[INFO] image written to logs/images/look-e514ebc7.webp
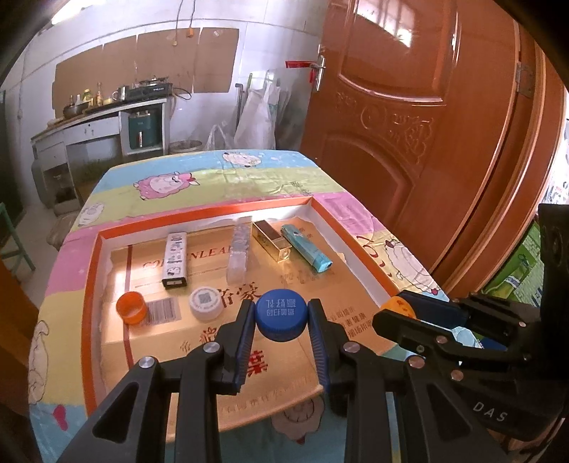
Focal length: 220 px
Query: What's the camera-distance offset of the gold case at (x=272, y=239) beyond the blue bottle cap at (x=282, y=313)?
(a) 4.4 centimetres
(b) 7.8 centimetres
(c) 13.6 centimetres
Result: c
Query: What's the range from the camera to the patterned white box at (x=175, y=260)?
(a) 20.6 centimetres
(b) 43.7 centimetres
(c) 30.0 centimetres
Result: a
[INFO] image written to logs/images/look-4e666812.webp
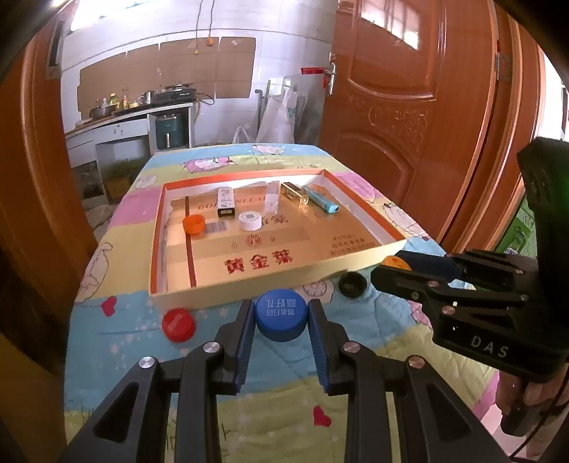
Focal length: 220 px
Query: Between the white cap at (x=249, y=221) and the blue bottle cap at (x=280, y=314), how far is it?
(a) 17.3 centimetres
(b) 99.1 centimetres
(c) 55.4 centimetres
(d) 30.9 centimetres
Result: a
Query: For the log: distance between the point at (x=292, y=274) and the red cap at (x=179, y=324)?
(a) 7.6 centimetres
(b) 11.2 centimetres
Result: b
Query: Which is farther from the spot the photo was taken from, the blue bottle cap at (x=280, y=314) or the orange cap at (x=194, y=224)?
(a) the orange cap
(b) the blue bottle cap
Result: a
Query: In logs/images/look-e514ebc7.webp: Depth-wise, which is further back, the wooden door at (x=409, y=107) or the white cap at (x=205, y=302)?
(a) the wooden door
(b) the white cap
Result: a
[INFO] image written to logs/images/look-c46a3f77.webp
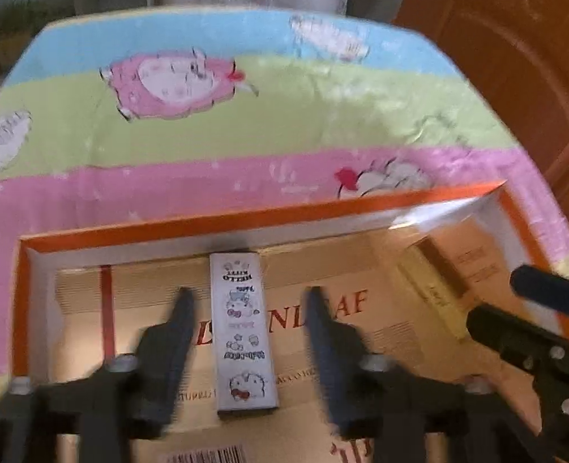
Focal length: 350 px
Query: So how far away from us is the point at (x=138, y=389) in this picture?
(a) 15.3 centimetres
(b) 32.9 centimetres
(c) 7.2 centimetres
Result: c
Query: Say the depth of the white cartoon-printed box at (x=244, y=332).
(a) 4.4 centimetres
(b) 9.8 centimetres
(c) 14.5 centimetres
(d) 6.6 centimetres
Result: c
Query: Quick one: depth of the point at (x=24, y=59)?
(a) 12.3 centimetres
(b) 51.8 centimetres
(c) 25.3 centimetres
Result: c
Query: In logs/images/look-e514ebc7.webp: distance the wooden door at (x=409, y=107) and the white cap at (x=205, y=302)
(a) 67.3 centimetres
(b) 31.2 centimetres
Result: a
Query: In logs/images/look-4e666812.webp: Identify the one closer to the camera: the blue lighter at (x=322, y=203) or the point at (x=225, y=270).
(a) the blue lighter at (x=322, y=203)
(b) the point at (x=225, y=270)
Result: b
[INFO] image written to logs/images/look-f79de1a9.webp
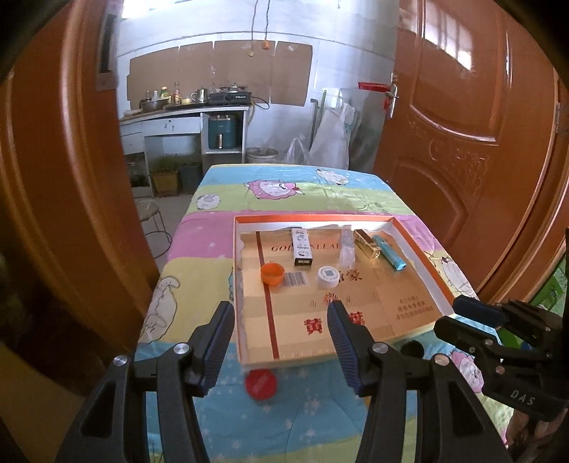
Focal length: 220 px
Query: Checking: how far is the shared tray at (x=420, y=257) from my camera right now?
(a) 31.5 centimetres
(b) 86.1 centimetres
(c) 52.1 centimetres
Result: a
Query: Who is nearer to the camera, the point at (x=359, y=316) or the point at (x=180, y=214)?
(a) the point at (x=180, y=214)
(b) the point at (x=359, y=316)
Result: b
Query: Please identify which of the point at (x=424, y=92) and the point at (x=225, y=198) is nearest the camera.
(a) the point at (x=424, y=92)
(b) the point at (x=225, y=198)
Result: b
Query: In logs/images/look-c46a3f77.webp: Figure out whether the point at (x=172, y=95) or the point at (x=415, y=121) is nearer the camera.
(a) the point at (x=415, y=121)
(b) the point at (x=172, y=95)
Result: b
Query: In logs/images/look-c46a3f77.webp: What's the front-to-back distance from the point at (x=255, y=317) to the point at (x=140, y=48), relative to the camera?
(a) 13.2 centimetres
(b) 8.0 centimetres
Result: a
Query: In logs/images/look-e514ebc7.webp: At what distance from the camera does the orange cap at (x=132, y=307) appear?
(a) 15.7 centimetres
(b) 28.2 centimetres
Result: a
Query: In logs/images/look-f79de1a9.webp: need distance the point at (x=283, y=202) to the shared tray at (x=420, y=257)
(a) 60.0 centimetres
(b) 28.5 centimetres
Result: b
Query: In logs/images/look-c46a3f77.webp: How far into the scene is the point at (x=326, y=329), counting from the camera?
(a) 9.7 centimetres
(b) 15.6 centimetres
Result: a
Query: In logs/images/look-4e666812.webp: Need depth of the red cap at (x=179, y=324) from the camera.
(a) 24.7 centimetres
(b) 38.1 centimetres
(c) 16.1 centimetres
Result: c
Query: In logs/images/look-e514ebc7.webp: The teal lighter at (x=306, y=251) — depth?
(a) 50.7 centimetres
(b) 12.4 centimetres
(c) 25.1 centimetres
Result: c
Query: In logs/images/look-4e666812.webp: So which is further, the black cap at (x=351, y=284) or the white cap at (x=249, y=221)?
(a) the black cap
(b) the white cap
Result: b
